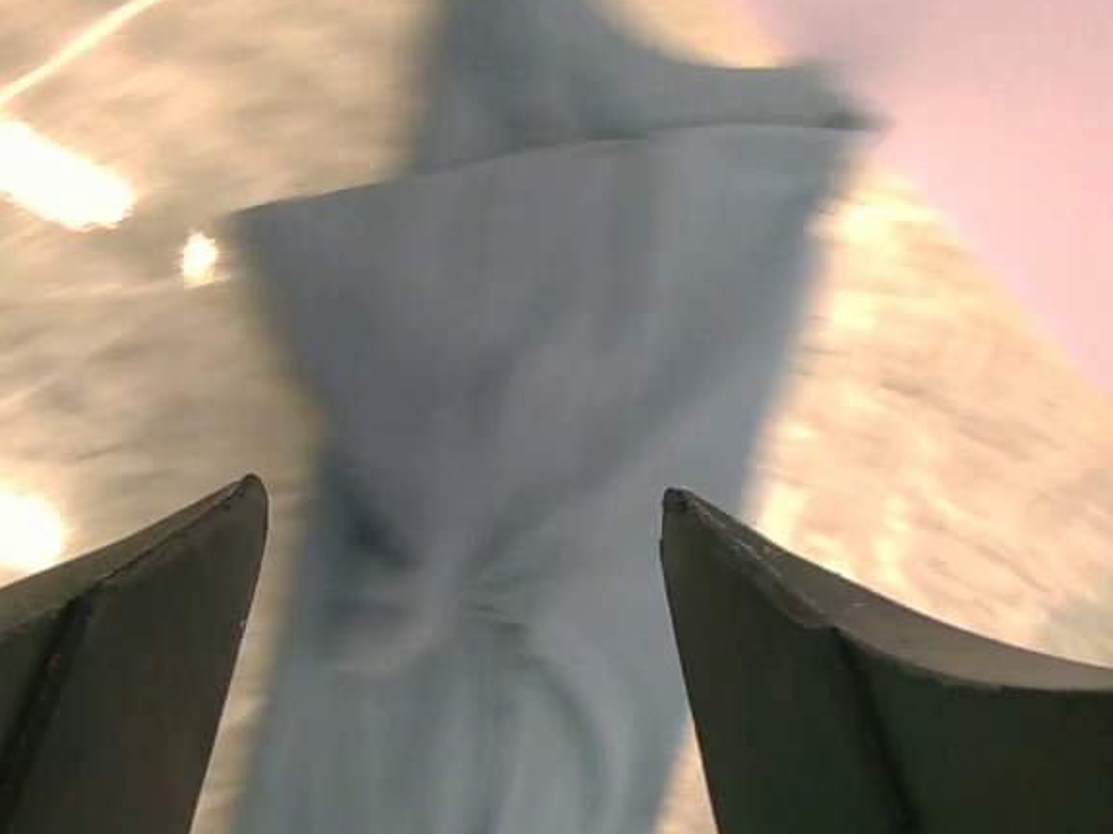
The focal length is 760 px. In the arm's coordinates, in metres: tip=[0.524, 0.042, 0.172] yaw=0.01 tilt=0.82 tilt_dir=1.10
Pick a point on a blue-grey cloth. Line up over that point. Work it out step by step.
Blue-grey cloth: at (539, 327)
Spot straight below the gripper: (297, 390)
Offset right in the picture ≈ 0.103 m
Offset up in the picture ≈ 0.022 m
Picture right, in the arm's axes = (cos(yaw), sin(yaw)) = (cos(0.01), sin(0.01)) = (1.000, 0.010)
Picture up, in the arm's axes = (-sin(yaw), cos(yaw)) = (-0.010, 1.000)
Move = offset right × picture right + offset up × picture up = 0.103 × (1.000, 0.010) + 0.022 × (-0.010, 1.000) = (0.103, 0.023) m
Goal = tip + move = (0.524, 0.042) + (0.103, 0.023) = (0.627, 0.065) m
Distance to move = √(0.103² + 0.023²) = 0.106 m
Lined up before the move (within 0.02 m)? 0.106 ≥ 0.02, so no
